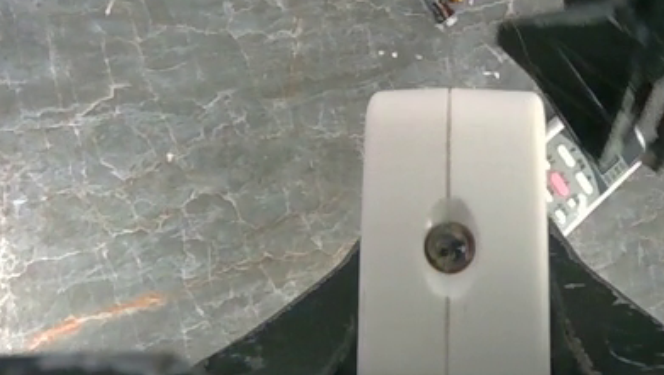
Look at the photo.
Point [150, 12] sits 35.2 cm from the camera.
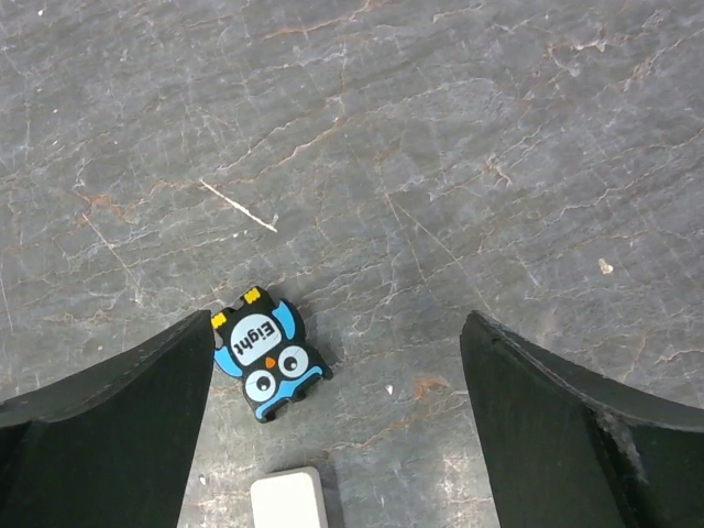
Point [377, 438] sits 27.1 cm from the camera.
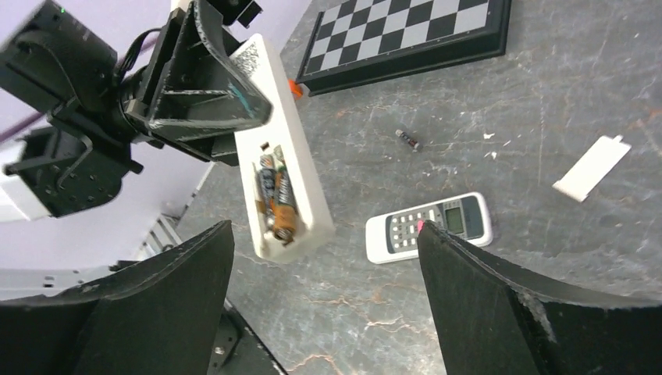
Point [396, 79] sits 48.2 cm from the camera.
